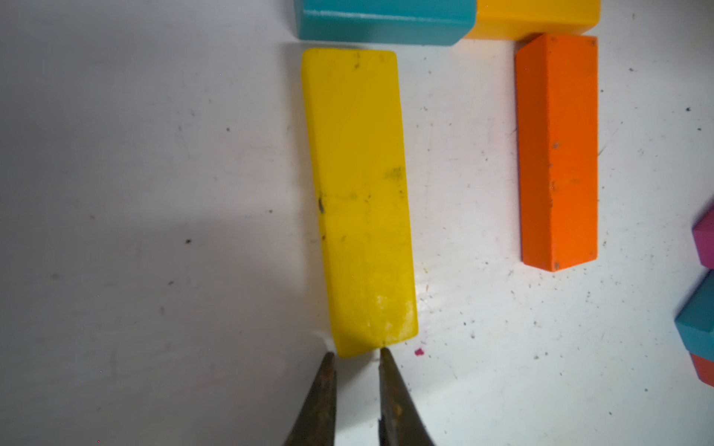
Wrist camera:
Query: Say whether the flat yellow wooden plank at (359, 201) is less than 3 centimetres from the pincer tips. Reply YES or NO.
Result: NO
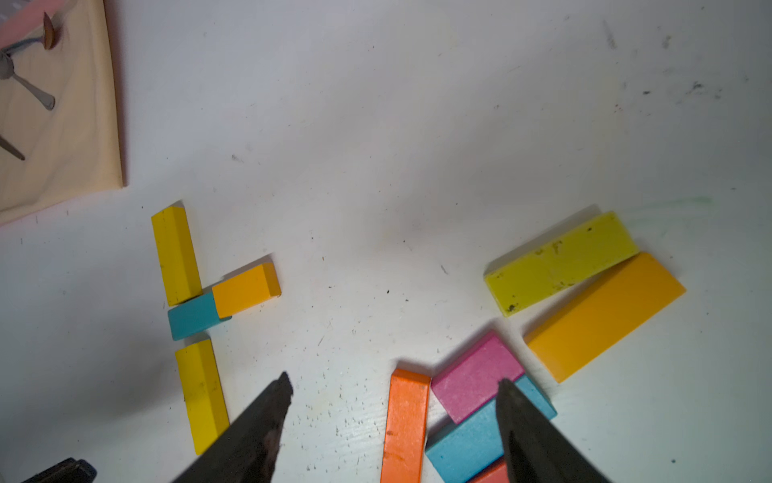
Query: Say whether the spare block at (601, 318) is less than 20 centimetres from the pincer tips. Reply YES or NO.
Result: YES
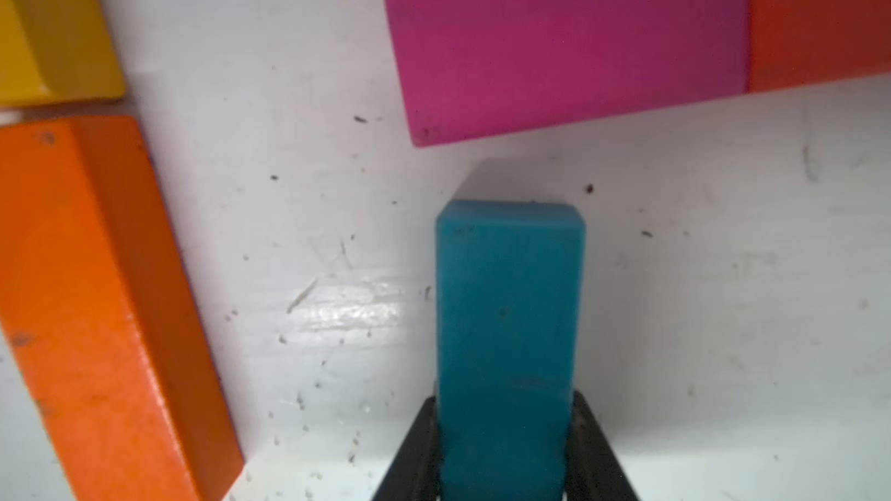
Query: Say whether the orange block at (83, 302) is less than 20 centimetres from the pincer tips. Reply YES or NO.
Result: YES
